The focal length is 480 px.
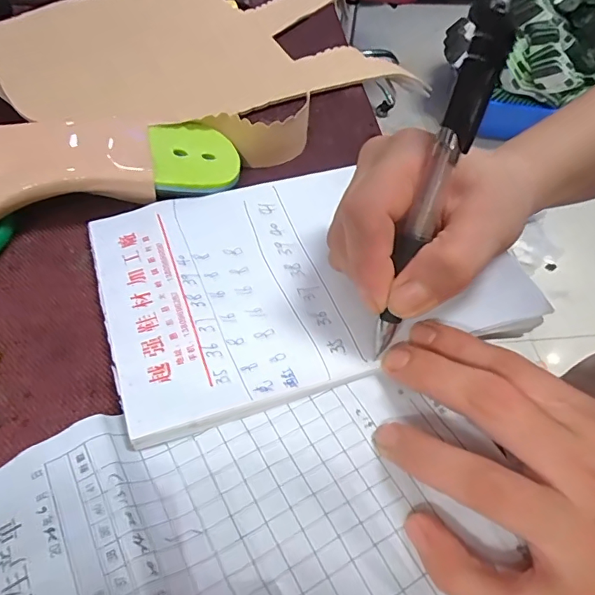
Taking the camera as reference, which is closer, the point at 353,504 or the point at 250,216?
the point at 353,504

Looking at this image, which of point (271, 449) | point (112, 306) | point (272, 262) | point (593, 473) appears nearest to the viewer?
point (593, 473)

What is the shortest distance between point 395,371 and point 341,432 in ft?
0.11

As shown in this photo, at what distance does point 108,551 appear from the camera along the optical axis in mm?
155

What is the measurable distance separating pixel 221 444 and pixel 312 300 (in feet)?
0.26

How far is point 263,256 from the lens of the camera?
24.7 centimetres

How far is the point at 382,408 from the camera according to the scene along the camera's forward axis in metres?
0.21

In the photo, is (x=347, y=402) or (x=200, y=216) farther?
(x=200, y=216)

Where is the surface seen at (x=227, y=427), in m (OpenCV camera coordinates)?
(-0.029, 0.053, 0.196)

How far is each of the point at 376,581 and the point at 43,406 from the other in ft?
0.48

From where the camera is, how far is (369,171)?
20.0cm

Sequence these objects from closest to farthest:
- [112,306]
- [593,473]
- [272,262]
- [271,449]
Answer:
[593,473]
[271,449]
[112,306]
[272,262]

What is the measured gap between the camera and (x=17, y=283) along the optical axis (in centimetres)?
23.4

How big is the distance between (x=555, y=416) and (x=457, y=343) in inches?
1.80

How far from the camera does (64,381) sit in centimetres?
20.5

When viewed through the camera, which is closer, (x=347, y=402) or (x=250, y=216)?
(x=347, y=402)

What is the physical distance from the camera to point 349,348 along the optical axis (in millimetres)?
217

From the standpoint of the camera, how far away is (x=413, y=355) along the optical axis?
202mm

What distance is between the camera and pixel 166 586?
15.4 centimetres

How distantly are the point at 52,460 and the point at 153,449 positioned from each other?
0.04 m

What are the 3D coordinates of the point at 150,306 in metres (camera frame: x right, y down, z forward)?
(-0.067, 0.004, 0.220)

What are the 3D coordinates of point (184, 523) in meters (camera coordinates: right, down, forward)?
(-0.041, 0.081, 0.173)

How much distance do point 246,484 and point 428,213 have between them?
0.420 feet
